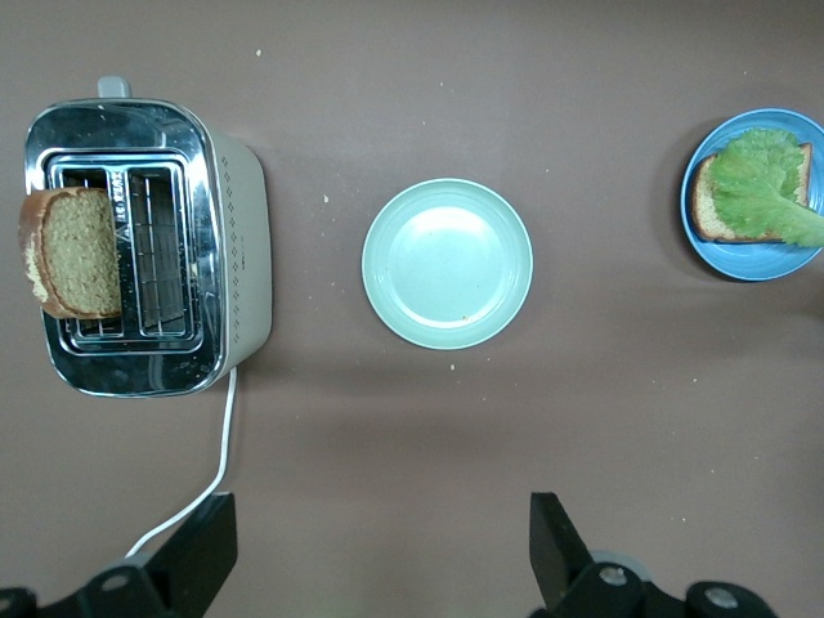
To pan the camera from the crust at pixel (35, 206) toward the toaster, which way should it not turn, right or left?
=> left
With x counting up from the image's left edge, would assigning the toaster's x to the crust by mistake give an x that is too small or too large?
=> too large
